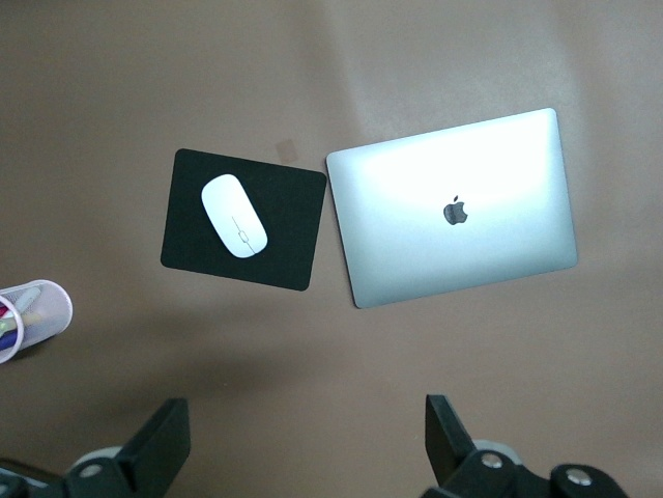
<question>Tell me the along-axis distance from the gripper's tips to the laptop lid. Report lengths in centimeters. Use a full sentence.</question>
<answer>The along-axis distance from the fingertips to the laptop lid works out to 37.2 cm.</answer>
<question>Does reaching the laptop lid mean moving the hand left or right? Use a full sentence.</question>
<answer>To bring the tool in line with the laptop lid, nudge it right.</answer>
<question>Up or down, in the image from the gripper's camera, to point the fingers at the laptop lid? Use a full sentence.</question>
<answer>Judging by the wrist camera, the tool tip reaches alignment with the laptop lid by moving up.</answer>
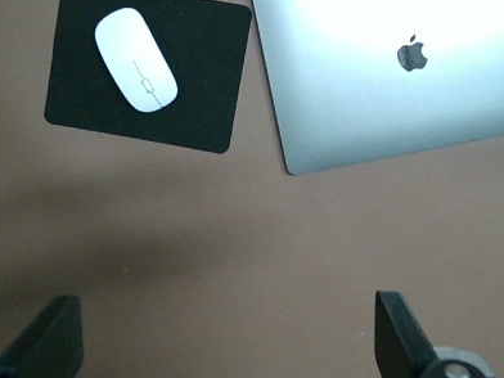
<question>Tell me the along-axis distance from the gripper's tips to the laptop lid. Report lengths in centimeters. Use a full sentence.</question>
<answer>The along-axis distance from the fingertips to the laptop lid works out to 36.9 cm.</answer>
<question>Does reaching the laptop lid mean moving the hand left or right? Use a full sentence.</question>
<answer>To bring the tool in line with the laptop lid, nudge it right.</answer>
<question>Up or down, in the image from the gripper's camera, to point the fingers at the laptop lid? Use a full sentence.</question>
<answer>Judging by the wrist camera, the tool tip reaches alignment with the laptop lid by moving up.</answer>
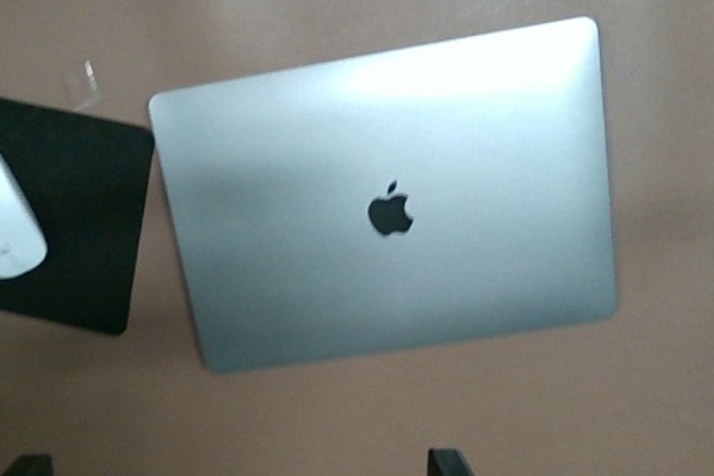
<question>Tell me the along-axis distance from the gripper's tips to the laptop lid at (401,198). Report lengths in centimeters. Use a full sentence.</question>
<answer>The along-axis distance from the fingertips to the laptop lid at (401,198) works out to 28.3 cm.</answer>
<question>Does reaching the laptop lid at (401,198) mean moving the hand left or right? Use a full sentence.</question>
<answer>To bring the tool in line with the laptop lid at (401,198), nudge it right.</answer>
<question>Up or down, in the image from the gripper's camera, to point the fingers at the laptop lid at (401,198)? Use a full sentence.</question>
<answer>Judging by the wrist camera, the tool tip reaches alignment with the laptop lid at (401,198) by moving up.</answer>
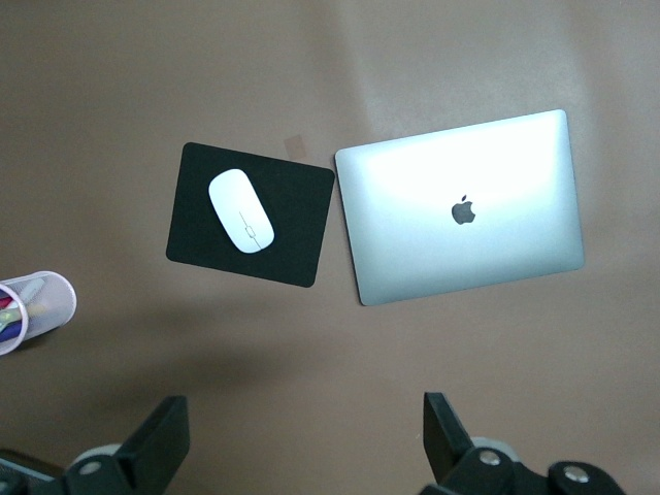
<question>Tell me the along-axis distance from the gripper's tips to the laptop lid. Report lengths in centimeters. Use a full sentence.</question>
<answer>The along-axis distance from the fingertips to the laptop lid works out to 36.8 cm.</answer>
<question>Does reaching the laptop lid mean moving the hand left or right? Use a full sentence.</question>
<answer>To bring the tool in line with the laptop lid, nudge it right.</answer>
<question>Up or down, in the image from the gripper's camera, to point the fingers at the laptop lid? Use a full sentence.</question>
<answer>Judging by the wrist camera, the tool tip reaches alignment with the laptop lid by moving up.</answer>
